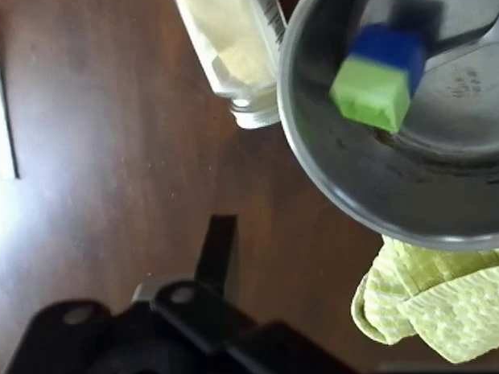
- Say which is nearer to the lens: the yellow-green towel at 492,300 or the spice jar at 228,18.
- The spice jar
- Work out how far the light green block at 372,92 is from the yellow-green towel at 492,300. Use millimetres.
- 174 millimetres
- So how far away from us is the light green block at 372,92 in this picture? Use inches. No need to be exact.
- 11 inches
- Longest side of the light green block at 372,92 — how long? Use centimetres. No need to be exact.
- 5 centimetres
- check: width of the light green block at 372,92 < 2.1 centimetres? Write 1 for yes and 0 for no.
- 0
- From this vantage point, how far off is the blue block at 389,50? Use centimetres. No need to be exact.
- 29 centimetres
